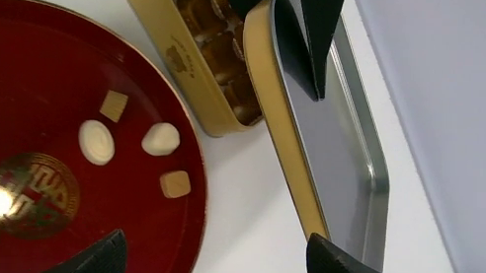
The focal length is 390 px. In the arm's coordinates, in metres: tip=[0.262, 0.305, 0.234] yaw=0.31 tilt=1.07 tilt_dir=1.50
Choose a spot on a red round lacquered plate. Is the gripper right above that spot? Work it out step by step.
Red round lacquered plate: at (43, 71)
Where the gripper would land: (76, 227)
Offset right in the image ≈ -0.032 m
Offset up in the image ≈ 0.128 m
Image right, in the arm's axes = (cos(yaw), sin(yaw)) = (cos(0.31), sin(0.31)) = (0.952, 0.305)
Image up, in the arm's axes = (-sin(yaw), cos(yaw)) = (-0.305, 0.952)
Move = offset right · image right + offset up · image up = -0.032 · (0.952, 0.305) + 0.128 · (-0.305, 0.952) = (-0.070, 0.112) m
Target = tip + move = (0.262, 0.305) + (-0.070, 0.112) = (0.192, 0.417) m
Distance to move = √((-0.070)² + 0.112²) = 0.132 m
Lined up (within 0.02 m)? 0.132 ≥ 0.02, so no
